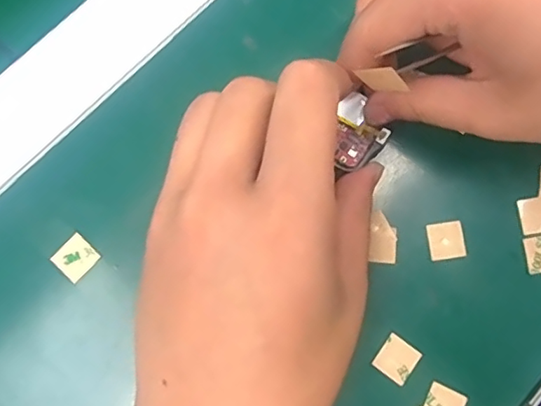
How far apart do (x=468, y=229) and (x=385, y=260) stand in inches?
1.52

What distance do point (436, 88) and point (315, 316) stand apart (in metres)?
0.094

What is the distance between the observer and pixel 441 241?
0.239 meters

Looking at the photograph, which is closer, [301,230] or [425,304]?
[301,230]

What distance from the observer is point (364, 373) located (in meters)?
0.235

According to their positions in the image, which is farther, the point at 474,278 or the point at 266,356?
the point at 474,278

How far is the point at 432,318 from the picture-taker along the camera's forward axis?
0.774ft

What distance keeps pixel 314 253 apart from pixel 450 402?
4.39 inches

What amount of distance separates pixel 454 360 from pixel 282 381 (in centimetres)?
9.4

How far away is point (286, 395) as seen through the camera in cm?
17.6

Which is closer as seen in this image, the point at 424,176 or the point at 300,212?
the point at 300,212

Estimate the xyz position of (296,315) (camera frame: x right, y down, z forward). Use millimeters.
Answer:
(8, 33, 171)

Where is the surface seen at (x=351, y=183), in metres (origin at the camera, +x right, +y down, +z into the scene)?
(0.033, -0.008, 0.224)

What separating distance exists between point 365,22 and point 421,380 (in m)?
0.146

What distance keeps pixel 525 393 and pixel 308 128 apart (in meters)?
0.149

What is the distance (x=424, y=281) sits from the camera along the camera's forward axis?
0.779ft

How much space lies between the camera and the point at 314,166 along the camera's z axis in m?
0.165

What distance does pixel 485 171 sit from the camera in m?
0.241

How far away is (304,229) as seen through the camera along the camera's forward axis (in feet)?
0.533

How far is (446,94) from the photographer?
0.660 ft

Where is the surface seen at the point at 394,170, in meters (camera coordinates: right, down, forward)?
(0.055, -0.014, 0.244)
